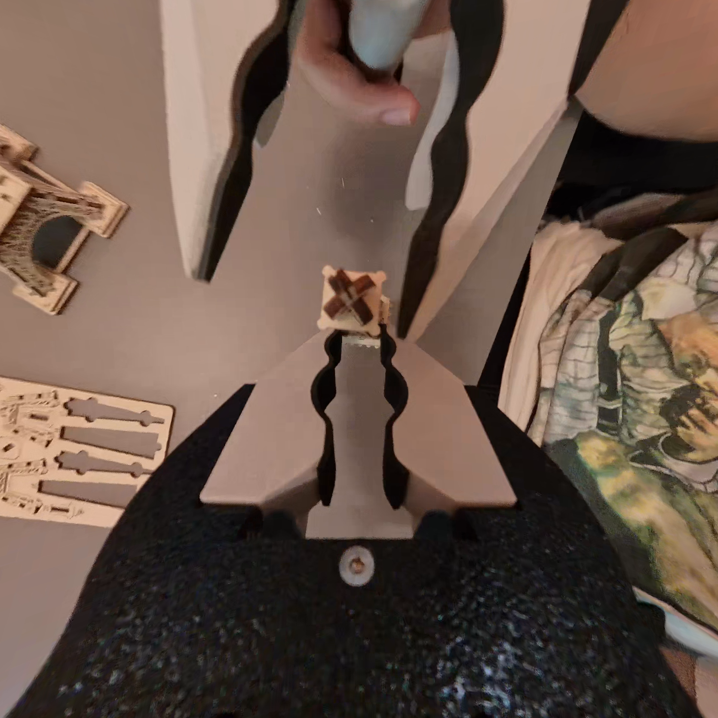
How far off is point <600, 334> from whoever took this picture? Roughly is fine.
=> 25 cm.
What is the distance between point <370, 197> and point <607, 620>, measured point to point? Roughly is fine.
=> 23 cm.
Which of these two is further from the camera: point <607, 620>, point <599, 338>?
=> Point <599, 338>.
